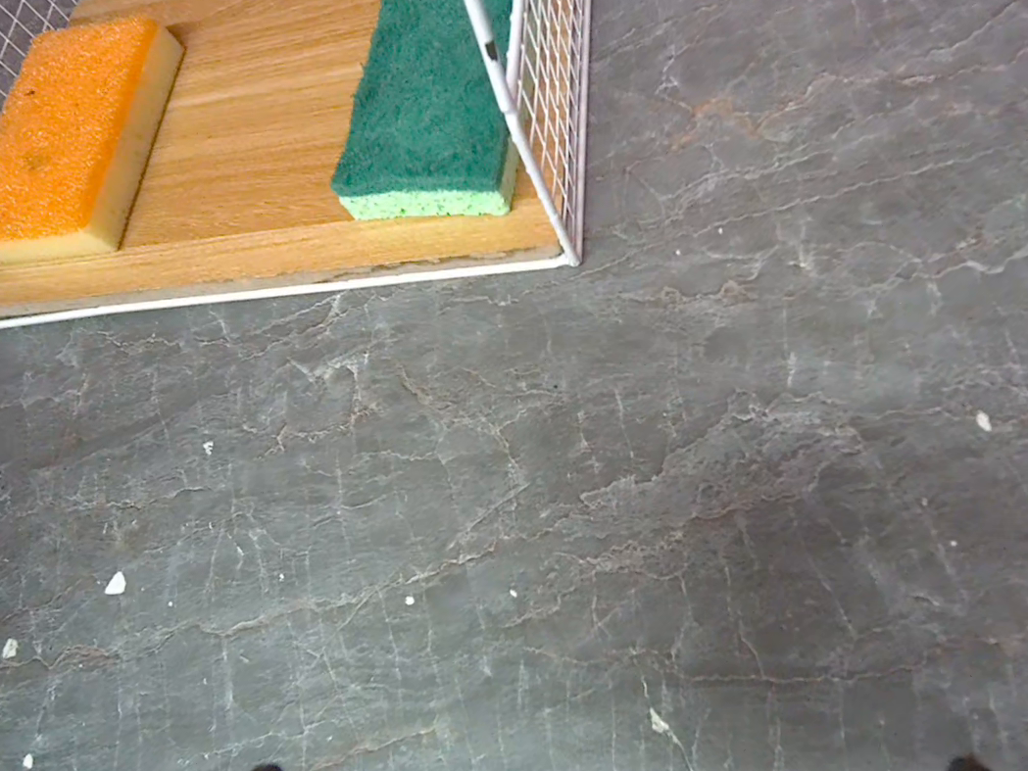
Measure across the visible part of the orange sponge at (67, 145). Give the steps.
Real size ≈ 12.1 cm
Edges: (28, 261), (110, 20)
Size in the image = √((110 - 28)² + (261 - 20)²) = 255 px
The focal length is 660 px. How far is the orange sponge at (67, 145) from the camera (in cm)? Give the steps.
Depth = focal length · real size / size in the image = 660 · 12.1 / 255 = 31.3 cm
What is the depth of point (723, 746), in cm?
20.2
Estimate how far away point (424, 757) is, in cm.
21.8
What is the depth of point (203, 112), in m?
0.322
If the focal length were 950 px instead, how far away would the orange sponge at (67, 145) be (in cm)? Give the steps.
Depth = focal length · real size / size in the image = 950 · 12.1 / 255 = 45.1 cm
